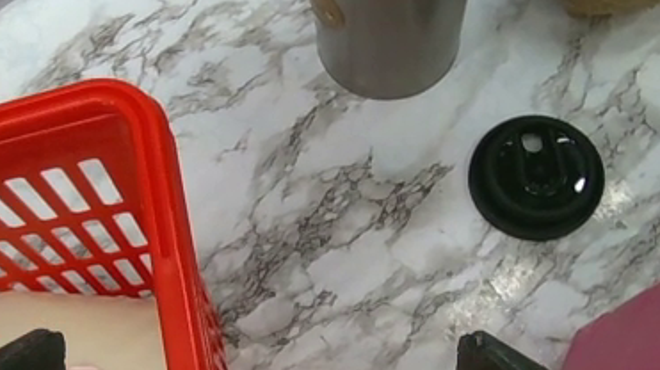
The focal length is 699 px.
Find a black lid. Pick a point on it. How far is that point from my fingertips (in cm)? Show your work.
Where the fingertips would meet: at (257, 345), depth ≈ 14.9 cm
Black lid: at (532, 175), depth ≈ 46.4 cm
Forward = object depth - fingertip depth = 46.4 - 14.9 = 31.5 cm
Right of the fingertips ≈ 17.0 cm
Down from the fingertips ≈ -7.4 cm
Total distance = √(forward² + right² + down²) = √(31.5² + 17.0² + (-7.4)²) = 36.6 cm
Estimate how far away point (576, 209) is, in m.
0.46
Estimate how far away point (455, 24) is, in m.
0.46
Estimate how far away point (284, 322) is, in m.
0.47
